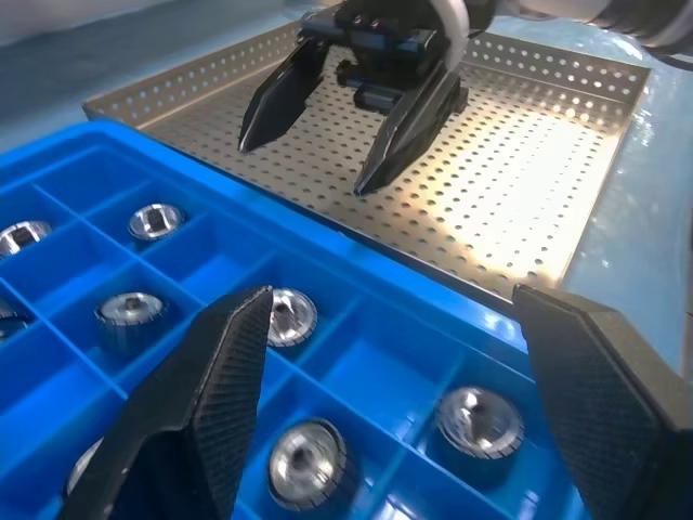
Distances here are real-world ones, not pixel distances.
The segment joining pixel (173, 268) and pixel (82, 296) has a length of 5.1 centimeters.
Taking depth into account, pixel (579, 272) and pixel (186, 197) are 25.4 centimeters apart.
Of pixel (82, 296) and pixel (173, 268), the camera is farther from pixel (173, 268).
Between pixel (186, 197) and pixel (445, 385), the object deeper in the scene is pixel (186, 197).
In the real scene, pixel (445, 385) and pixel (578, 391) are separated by 11.7 centimeters, point to point.
